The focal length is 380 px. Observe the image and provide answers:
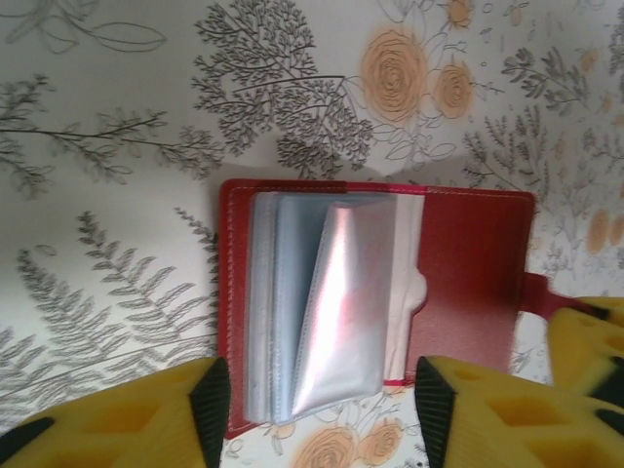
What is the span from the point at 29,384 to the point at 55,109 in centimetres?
8.6

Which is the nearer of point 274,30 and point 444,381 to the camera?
point 444,381

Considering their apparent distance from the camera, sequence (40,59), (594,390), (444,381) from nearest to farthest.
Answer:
(444,381), (40,59), (594,390)

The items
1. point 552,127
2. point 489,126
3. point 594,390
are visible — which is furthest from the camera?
point 552,127

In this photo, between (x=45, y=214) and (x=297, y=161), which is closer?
(x=45, y=214)

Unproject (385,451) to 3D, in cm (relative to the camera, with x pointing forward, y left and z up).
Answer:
(22.2, -4.1, -12.8)

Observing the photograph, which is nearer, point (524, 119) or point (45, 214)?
point (45, 214)

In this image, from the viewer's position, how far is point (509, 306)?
0.642 feet

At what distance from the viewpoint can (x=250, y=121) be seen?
0.14 m

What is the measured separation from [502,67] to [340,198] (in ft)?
0.47

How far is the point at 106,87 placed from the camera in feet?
0.38

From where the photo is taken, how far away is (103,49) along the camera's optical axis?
113 mm

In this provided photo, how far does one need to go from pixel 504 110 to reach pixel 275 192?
161mm

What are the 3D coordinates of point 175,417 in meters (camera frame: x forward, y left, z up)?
(0.063, 0.024, -0.031)

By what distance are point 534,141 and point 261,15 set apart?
196 mm

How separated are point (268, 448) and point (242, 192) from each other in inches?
4.76

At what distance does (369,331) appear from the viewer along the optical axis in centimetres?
16.6

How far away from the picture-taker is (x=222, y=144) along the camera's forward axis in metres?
0.14

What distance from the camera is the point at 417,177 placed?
0.19m

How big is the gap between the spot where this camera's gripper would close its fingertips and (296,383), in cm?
6.5

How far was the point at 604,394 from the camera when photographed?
127 millimetres

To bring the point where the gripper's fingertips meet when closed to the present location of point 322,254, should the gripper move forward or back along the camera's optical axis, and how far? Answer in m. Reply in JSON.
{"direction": "forward", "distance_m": 0.046}

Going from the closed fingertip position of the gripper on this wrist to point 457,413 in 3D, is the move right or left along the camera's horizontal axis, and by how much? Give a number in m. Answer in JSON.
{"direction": "right", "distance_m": 0.024}

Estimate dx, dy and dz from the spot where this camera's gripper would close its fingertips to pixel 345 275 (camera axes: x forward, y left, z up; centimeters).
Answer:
(5.4, -1.0, 1.9)

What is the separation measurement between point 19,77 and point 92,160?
0.089ft

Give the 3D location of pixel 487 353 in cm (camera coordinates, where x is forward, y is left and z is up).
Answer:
(20.0, -9.2, -6.3)

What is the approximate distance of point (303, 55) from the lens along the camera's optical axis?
0.486 ft
